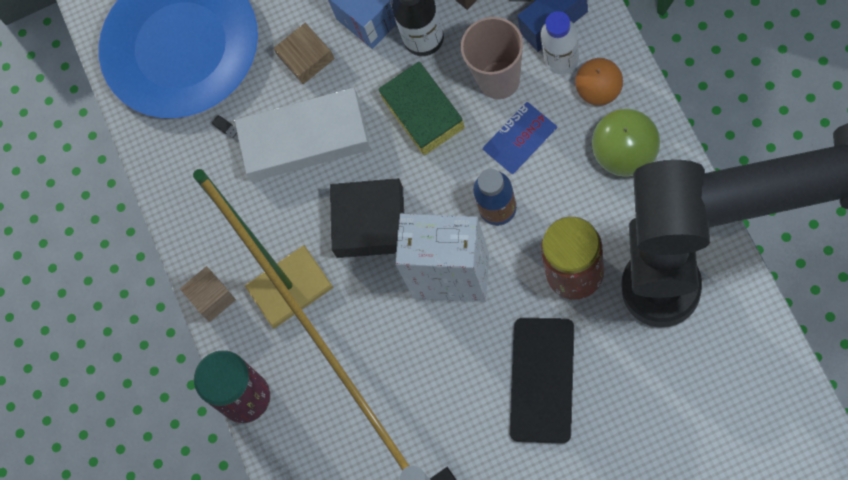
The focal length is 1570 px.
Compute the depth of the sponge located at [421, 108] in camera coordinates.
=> 1.99 m.
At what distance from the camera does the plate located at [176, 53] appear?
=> 2.09 m.
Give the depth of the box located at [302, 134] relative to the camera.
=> 2.00 m.
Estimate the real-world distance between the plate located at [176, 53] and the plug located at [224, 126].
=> 0.13 m.
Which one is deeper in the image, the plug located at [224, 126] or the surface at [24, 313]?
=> The surface at [24, 313].
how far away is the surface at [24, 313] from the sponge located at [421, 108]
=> 1.32 m.
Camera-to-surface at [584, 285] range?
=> 1.86 m.
